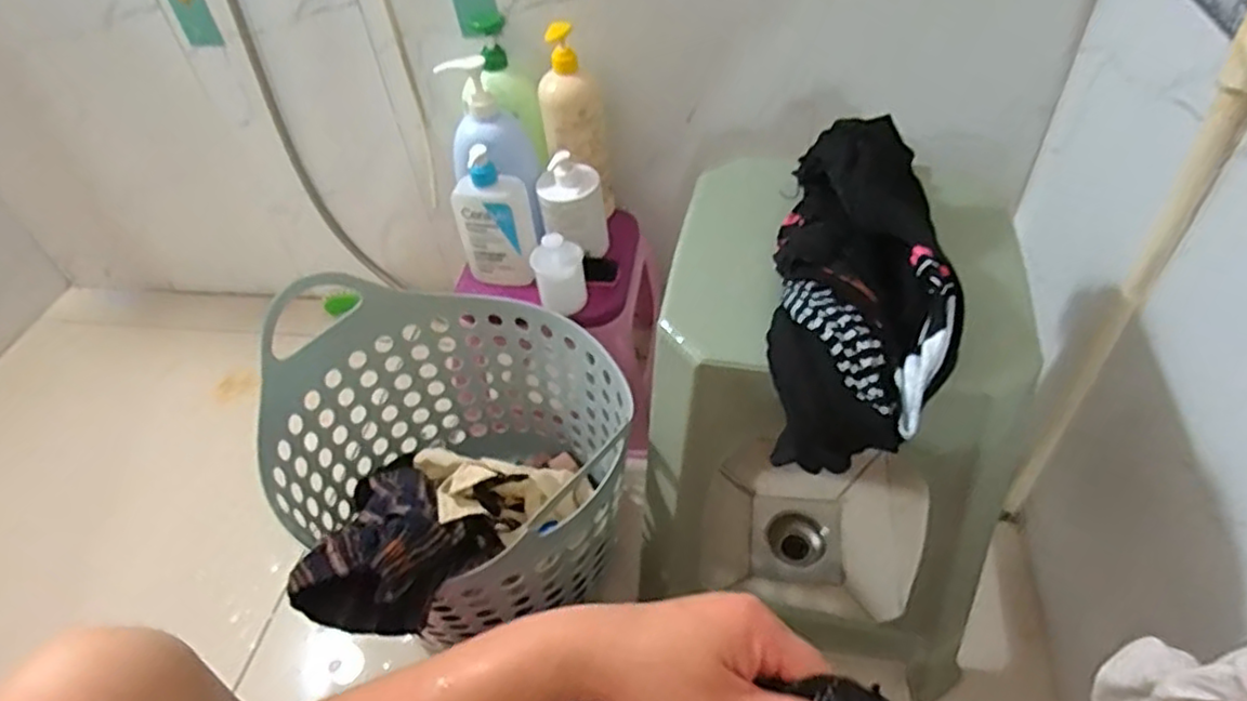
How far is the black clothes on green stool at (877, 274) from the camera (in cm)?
55.2
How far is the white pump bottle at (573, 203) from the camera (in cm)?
94.5
